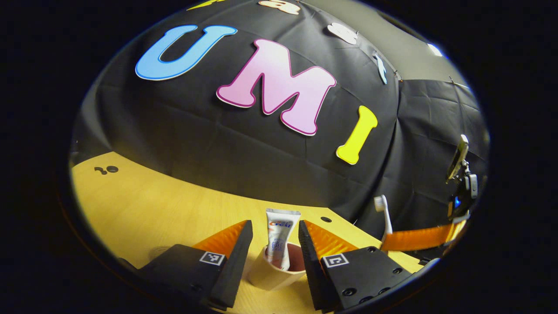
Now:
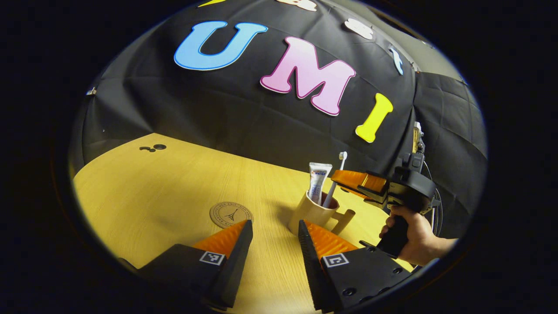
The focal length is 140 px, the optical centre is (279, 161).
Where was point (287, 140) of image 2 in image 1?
[250, 166]
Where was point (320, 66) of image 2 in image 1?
[293, 73]
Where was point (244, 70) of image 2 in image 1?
[201, 79]
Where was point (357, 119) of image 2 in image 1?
[338, 138]
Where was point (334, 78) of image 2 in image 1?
[310, 89]
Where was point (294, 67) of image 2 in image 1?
[261, 74]
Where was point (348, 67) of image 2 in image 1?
[328, 75]
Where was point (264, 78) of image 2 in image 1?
[221, 88]
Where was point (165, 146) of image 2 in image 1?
[117, 169]
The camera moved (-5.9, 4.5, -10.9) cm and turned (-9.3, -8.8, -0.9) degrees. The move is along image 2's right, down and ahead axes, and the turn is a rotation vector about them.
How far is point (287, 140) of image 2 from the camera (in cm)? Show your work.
In image 1: (250, 166)
Lens distortion: small
Without the rotation = (250, 166) rotated by (9.3, 8.8, 0.9) degrees = (272, 143)
Shift in x = 272 - 287 = -15 px
Pixels from centre = 272 - 279 = -7 px
Depth = (focal length * move right - pixels from centre * move ahead) / shift = (140 * (-5.9) - (-7) * (-10.9)) / (-15) = (-826 - 76.3) / (-15) = -902.3 / (-15) = 60.2 cm
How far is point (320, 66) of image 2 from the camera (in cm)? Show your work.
In image 1: (293, 73)
Lens distortion: too large to triangulate
Depth ~ 43.0 cm
